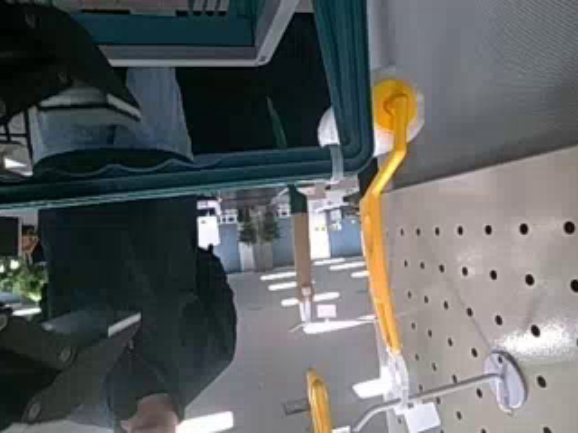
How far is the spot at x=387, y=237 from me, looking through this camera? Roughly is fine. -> 39 centimetres
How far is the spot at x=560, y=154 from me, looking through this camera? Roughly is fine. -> 19 centimetres
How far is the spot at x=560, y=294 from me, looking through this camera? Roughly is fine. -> 19 centimetres
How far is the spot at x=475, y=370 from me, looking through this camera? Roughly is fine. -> 27 centimetres
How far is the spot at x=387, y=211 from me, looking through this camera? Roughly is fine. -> 38 centimetres
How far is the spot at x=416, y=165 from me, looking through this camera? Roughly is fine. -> 39 centimetres
